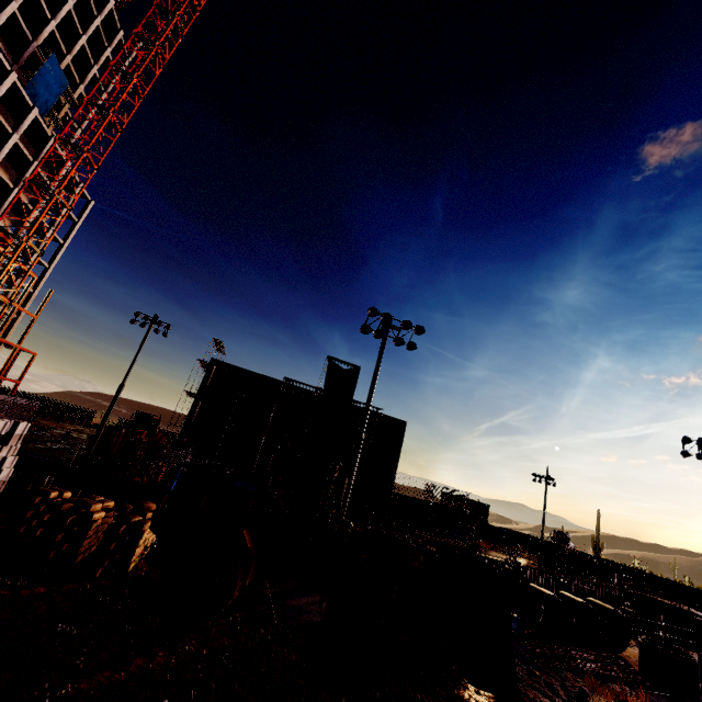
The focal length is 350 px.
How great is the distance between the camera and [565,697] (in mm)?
10016

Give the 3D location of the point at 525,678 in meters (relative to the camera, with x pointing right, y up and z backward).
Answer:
(5.08, -9.51, -10.20)

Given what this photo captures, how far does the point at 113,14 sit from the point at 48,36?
41.3 feet

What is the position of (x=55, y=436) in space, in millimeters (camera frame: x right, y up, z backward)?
(-29661, -8530, -35219)

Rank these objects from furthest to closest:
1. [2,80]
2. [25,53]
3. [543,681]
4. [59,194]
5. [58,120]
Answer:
[58,120], [25,53], [2,80], [59,194], [543,681]

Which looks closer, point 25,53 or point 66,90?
point 25,53

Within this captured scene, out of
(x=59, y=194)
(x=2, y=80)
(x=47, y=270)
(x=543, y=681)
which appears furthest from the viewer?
(x=47, y=270)

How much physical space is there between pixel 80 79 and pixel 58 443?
5075 cm

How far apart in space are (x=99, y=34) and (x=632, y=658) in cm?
8270

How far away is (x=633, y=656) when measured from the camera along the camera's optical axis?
1563 cm

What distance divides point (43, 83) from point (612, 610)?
68545 mm

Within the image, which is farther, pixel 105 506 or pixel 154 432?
pixel 154 432

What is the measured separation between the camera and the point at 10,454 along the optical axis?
11.5 m

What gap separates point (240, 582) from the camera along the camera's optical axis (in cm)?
875

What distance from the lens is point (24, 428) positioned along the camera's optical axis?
11.3m

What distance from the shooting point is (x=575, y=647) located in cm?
1456

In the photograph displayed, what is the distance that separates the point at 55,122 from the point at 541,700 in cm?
6854

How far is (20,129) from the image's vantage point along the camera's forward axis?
3741 cm

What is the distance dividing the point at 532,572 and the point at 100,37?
3507 inches

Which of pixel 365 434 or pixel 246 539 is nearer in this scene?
pixel 246 539

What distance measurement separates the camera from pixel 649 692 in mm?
12000

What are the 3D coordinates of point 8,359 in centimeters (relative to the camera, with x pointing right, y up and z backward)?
(-4126, -99, -4225)

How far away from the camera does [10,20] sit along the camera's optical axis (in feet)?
125
